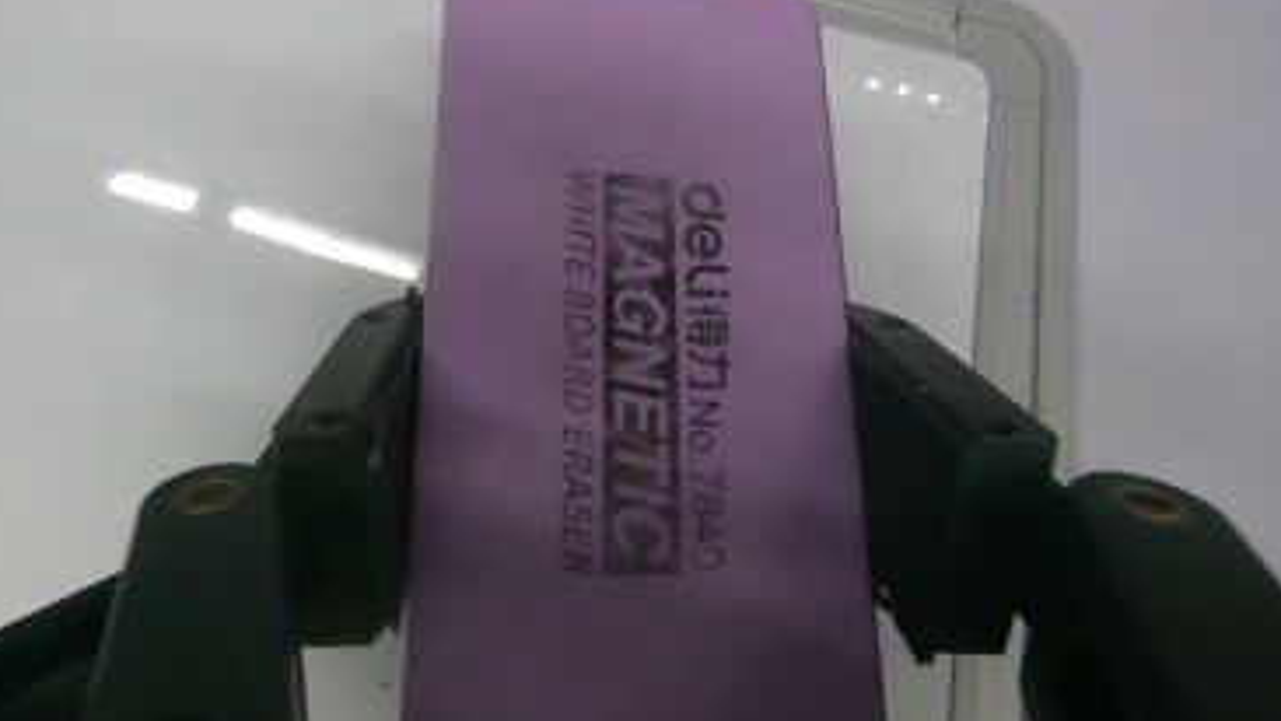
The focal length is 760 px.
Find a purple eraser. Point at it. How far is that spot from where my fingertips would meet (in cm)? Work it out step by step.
Where the fingertips would meet: at (608, 362), depth ≈ 11.2 cm
Purple eraser: at (638, 572), depth ≈ 7.3 cm
Ahead = object depth − fingertip depth = 7.3 − 11.2 = -3.9 cm
Right of the fingertips ≈ 0.0 cm
Down from the fingertips ≈ 1.8 cm
Total distance = √(ahead² + right² + down²) = √((-3.9)² + 0.0² + 1.8²) = 4.3 cm
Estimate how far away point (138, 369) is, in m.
0.129
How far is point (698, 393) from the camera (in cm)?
7.7
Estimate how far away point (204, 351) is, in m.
0.131
